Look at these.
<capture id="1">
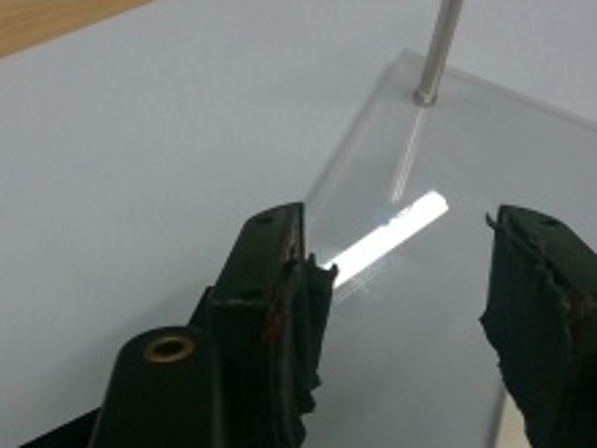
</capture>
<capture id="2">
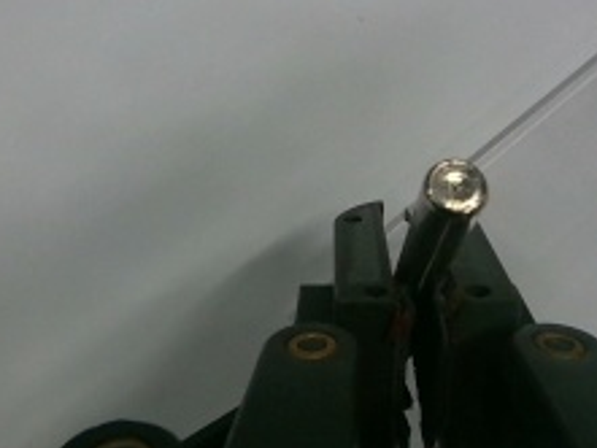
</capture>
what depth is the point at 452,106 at Approximately 5.2 in
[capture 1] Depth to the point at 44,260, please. Approximately 6.5 in
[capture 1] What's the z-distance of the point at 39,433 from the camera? Approximately 5.5 in
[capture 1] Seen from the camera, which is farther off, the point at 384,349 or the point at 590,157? The point at 590,157
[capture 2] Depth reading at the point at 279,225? Approximately 4.9 in
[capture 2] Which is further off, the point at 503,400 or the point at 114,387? The point at 114,387
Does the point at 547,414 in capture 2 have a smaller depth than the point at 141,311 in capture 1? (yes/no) Yes
